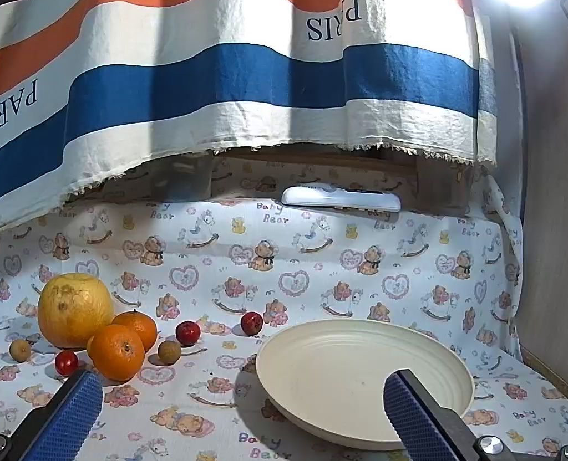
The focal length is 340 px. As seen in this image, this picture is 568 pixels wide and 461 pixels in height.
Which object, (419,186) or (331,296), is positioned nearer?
(331,296)

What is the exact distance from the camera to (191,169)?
0.394 metres

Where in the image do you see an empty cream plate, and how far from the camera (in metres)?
(363, 379), 0.280 metres

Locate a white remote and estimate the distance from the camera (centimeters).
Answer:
(341, 199), 38.2 centimeters

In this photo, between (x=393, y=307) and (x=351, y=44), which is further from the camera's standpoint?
(x=393, y=307)

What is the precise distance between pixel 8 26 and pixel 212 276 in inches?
17.19

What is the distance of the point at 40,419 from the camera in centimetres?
6.0

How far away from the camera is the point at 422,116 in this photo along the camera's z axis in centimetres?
32.0

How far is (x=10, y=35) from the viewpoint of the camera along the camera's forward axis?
0.276 meters

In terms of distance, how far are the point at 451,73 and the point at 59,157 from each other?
43.1 centimetres

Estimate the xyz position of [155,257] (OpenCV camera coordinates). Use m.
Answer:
(-0.152, 0.031, 0.384)

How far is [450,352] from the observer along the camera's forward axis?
28.9 centimetres

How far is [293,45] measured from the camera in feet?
1.249

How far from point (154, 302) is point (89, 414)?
1.065 ft

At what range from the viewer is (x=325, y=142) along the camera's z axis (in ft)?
1.410

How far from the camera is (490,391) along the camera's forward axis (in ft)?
0.905

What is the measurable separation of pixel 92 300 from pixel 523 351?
0.536 meters

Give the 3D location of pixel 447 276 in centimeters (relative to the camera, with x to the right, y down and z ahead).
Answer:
(21.3, 5.3, 40.2)

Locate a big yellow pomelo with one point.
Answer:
(76, 310)

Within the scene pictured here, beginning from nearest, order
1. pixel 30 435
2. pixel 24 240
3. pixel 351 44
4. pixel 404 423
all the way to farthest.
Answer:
1. pixel 30 435
2. pixel 404 423
3. pixel 351 44
4. pixel 24 240
